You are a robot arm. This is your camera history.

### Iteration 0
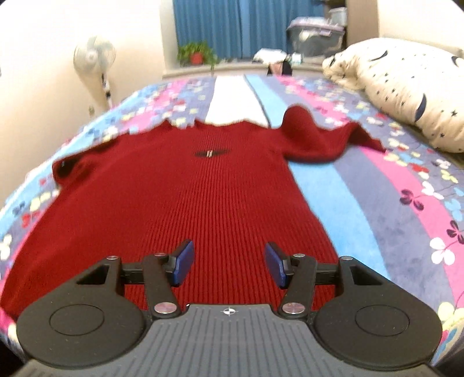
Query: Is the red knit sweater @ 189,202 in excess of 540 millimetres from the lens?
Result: no
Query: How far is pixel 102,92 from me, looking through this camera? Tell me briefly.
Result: Pixel 102,92 has a depth from the camera of 1816 millimetres.

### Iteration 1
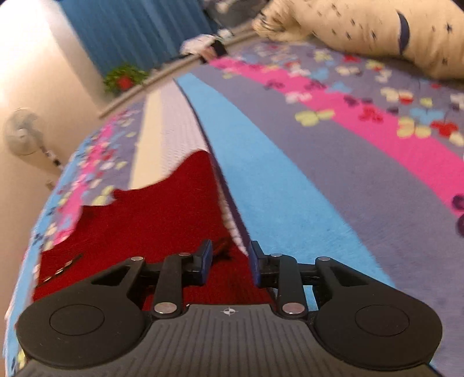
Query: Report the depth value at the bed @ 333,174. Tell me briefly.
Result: The depth of the bed @ 333,174 is 265 millimetres.
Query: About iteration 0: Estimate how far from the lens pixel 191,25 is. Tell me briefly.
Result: From where the picture was taken, pixel 191,25 is about 2050 millimetres away.
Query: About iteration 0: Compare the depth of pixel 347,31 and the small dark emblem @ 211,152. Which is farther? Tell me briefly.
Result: Of the two, pixel 347,31 and the small dark emblem @ 211,152, the farther is pixel 347,31.
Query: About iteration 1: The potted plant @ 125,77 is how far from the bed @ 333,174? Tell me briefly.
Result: The distance of the bed @ 333,174 from the potted plant @ 125,77 is about 2115 millimetres.
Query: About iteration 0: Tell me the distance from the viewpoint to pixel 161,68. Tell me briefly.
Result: The distance from the camera to pixel 161,68 is 1851 millimetres.
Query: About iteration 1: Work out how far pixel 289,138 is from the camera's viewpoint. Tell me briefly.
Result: Pixel 289,138 sits 359 millimetres from the camera.
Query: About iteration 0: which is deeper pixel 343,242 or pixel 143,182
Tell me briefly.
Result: For pixel 343,242 versus pixel 143,182, the deeper object is pixel 143,182.
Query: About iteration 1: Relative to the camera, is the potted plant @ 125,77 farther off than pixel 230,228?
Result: yes
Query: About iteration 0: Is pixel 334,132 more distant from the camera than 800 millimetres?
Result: no
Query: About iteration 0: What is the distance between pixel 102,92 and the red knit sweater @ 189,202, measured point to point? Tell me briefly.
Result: A straight line from pixel 102,92 to the red knit sweater @ 189,202 would be 2227 millimetres long.
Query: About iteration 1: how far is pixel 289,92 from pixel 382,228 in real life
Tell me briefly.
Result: The 3D distance between pixel 382,228 and pixel 289,92 comes to 435 millimetres.
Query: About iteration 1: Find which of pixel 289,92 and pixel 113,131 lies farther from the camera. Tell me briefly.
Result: Of the two, pixel 289,92 and pixel 113,131, the farther is pixel 113,131.
